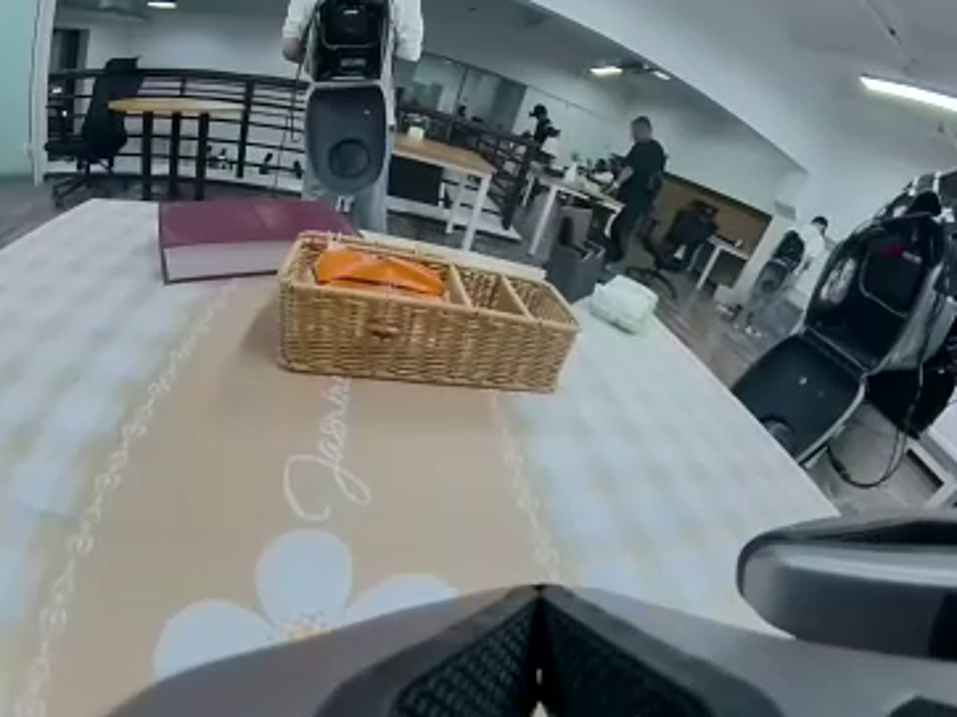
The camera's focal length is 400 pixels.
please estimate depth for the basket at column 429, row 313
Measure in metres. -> roughly 0.359 metres
